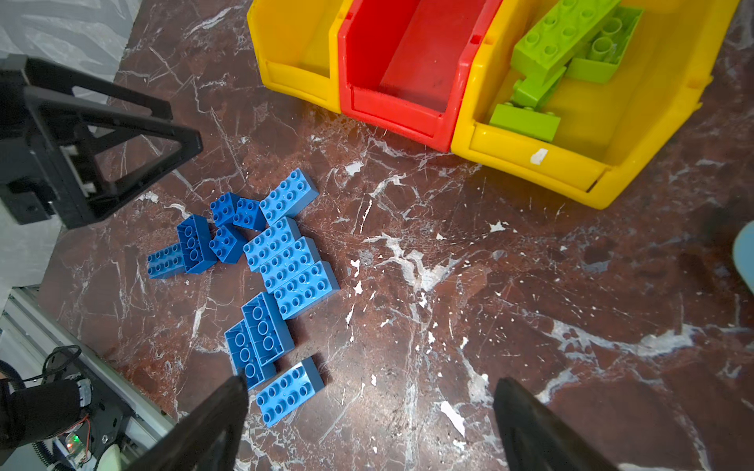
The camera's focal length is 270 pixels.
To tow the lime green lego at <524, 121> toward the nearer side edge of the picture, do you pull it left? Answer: no
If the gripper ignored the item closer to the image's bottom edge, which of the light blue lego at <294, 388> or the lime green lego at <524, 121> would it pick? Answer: the lime green lego
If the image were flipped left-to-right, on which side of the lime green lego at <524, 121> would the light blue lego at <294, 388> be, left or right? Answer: right
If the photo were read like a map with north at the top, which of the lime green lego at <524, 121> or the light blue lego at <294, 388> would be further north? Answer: the lime green lego
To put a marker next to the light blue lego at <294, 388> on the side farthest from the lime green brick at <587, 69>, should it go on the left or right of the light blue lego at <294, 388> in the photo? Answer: left
